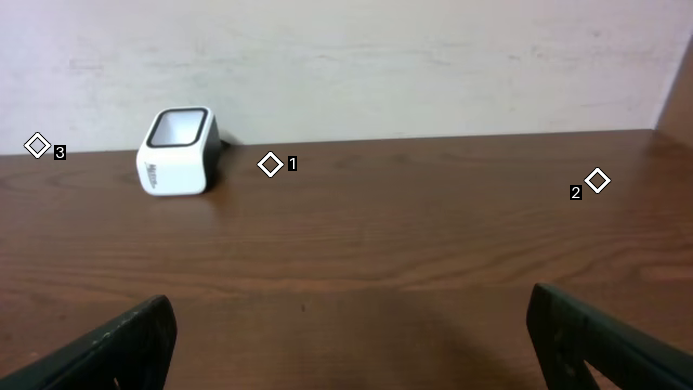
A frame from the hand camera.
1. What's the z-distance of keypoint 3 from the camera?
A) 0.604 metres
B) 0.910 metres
A
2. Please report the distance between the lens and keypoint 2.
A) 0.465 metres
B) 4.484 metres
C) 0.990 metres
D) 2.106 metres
A
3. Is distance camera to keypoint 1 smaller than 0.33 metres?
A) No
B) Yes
A
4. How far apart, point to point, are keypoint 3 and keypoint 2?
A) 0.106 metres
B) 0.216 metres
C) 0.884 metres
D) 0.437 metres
C
